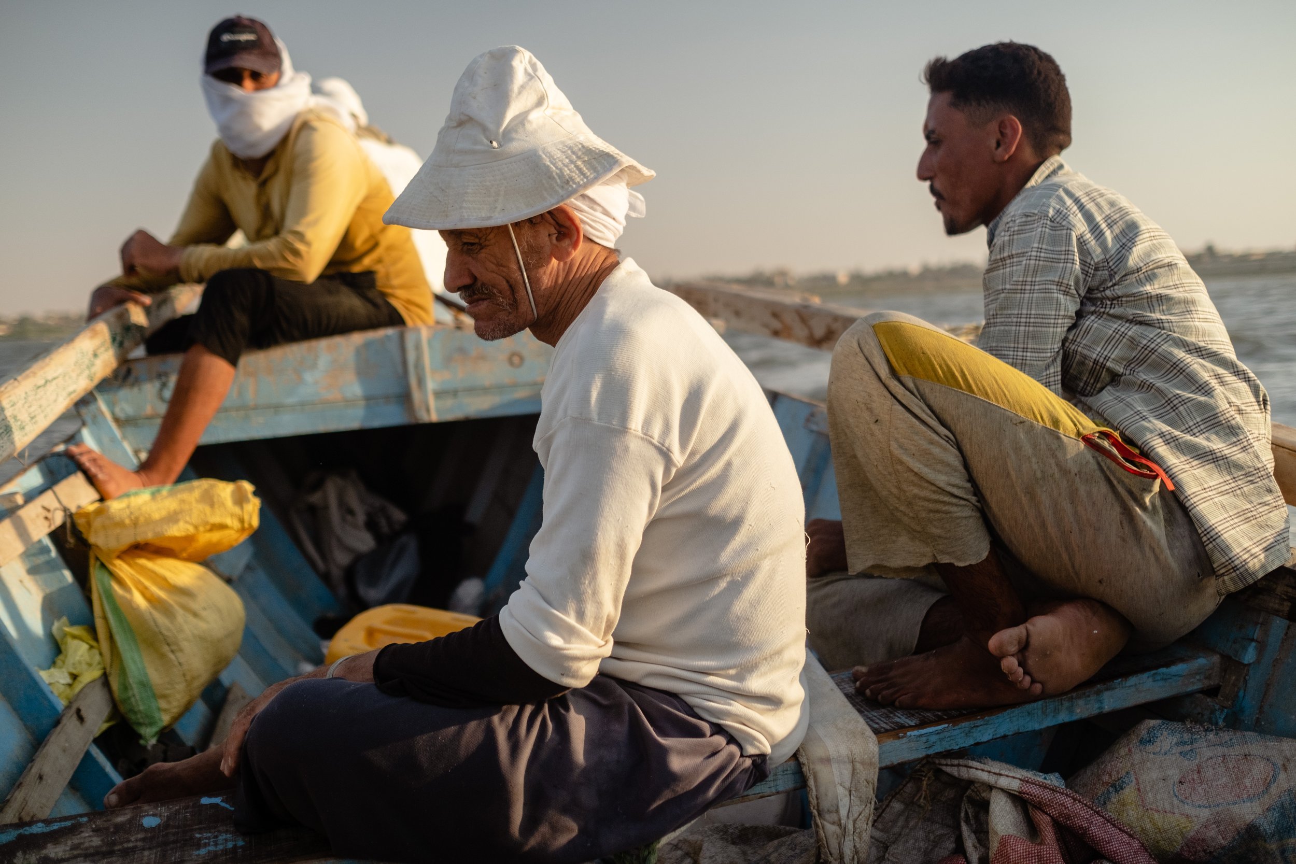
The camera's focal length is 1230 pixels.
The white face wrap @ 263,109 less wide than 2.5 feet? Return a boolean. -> true
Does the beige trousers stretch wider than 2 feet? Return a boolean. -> false
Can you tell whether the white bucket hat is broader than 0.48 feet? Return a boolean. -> true
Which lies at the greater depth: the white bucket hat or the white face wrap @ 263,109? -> the white face wrap
